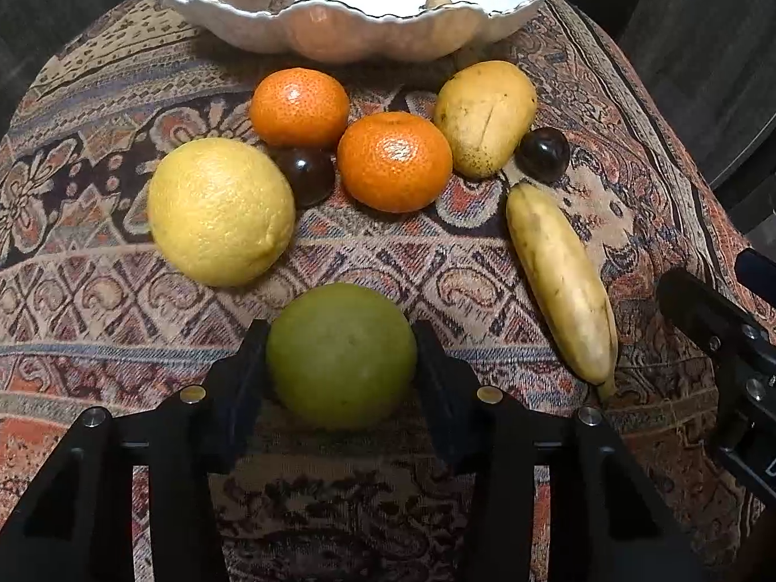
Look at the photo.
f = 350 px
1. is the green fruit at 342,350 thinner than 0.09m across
yes
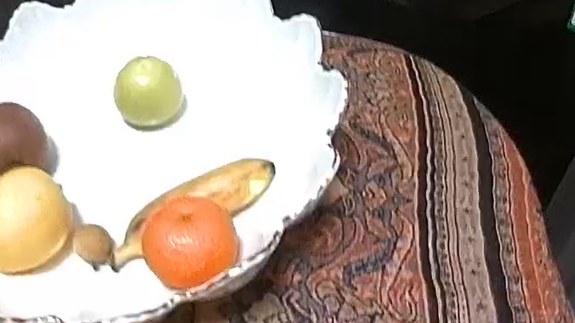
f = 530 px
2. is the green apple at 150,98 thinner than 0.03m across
no
